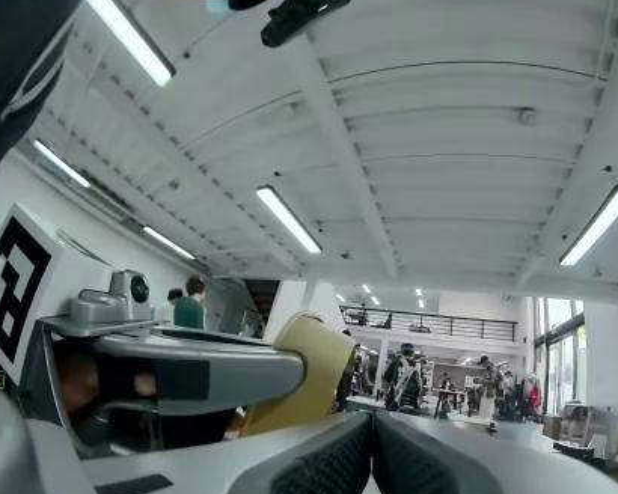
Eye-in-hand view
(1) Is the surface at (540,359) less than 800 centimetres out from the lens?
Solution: yes
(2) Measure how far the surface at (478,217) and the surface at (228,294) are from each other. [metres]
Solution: I get 5.487 metres.
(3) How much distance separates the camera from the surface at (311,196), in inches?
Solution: I'd estimate 112.2 inches.
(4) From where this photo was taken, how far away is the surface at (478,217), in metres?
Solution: Its depth is about 2.080 metres.
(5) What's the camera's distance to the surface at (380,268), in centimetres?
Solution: The camera is 376.1 centimetres from the surface at (380,268).
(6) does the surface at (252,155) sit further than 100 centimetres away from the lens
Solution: yes
